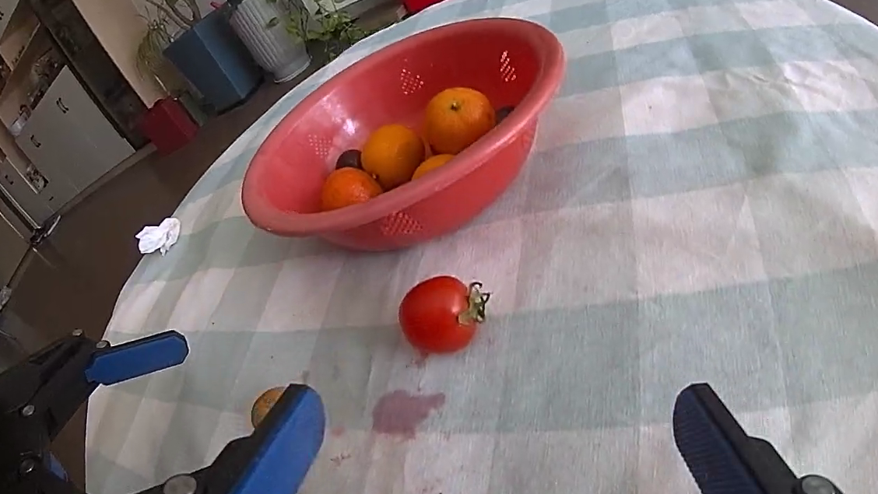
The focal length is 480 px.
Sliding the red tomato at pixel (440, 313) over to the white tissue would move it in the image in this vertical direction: up.
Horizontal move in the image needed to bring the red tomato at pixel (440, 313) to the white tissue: left.
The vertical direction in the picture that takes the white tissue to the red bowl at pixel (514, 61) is up.
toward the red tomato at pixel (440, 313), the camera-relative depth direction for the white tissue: closer
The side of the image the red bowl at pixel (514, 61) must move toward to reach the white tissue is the left.
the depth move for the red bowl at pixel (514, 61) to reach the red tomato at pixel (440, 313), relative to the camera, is closer
